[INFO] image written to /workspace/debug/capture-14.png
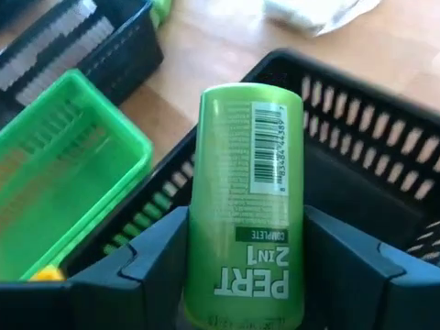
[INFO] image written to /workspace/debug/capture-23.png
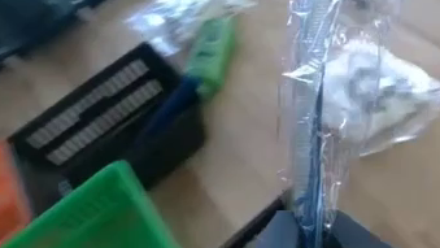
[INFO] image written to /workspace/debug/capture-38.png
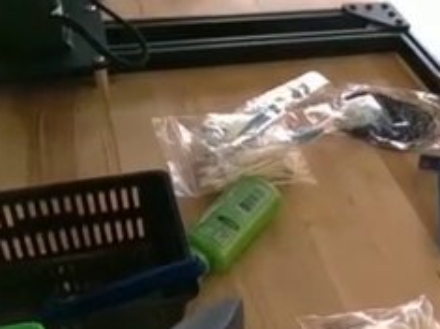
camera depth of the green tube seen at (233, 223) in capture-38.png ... 42 cm
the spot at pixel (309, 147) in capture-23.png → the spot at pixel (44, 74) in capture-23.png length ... 48 cm
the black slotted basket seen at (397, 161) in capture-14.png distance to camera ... 13 cm
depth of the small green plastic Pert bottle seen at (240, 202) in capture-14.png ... 9 cm
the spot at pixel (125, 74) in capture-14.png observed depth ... 24 cm
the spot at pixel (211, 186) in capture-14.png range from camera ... 9 cm
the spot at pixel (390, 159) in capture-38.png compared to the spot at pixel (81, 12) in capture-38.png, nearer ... the spot at pixel (390, 159) in capture-38.png
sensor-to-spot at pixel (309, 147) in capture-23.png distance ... 10 cm
